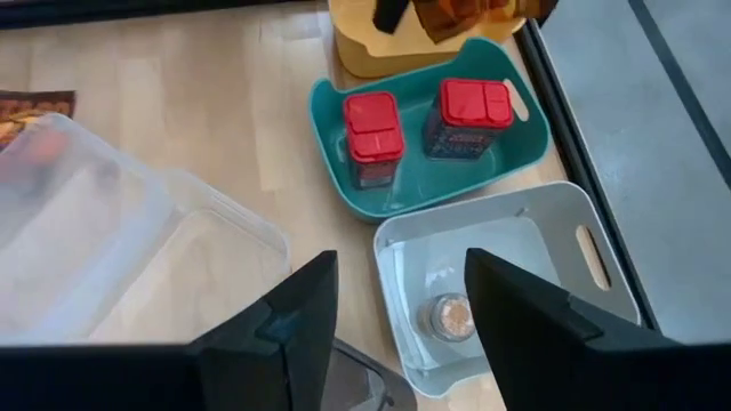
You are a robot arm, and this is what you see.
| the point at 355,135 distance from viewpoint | 32.4 cm. |
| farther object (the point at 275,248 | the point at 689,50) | The point at 689,50. |
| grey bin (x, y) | 594,257 |
